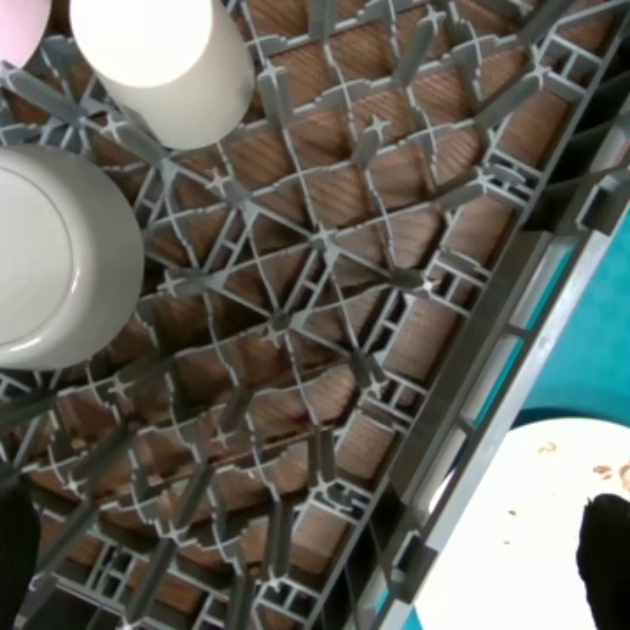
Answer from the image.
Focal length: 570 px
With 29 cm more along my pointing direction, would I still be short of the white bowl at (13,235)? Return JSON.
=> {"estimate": false}
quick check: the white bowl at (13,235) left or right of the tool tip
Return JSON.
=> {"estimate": "left"}
